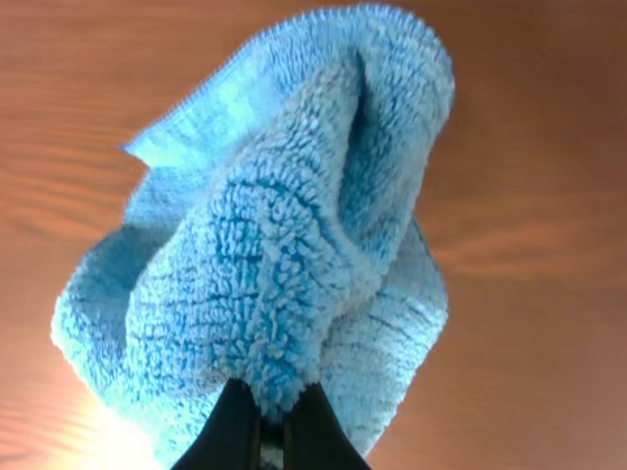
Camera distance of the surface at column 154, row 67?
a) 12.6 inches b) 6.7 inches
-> a) 12.6 inches
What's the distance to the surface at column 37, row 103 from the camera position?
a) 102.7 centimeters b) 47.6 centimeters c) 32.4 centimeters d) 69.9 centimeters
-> c) 32.4 centimeters
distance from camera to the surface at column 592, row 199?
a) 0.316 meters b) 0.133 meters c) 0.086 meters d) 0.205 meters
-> a) 0.316 meters
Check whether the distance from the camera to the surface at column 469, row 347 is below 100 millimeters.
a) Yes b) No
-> b) No
